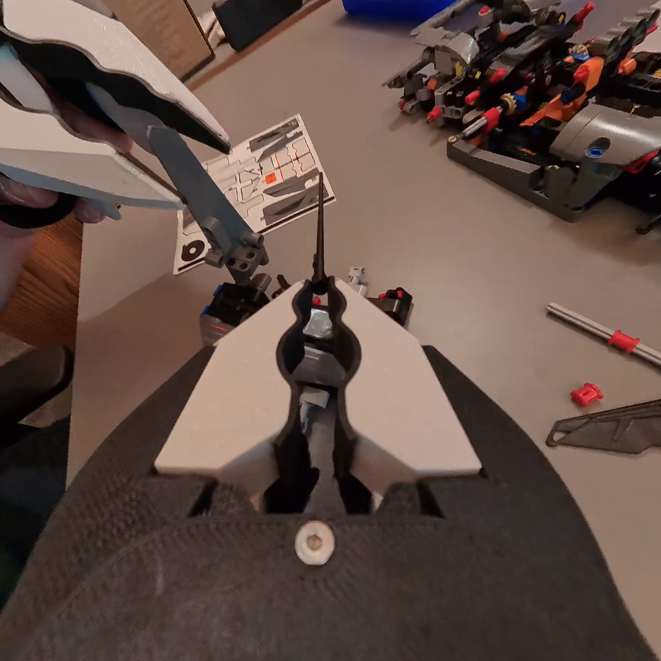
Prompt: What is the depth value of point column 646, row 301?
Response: Point column 646, row 301 sits about 15.4 cm away.

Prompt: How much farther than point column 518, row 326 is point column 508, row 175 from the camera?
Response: 3.3 cm farther.

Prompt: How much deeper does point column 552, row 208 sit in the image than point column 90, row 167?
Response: Depth difference is 7.9 cm.

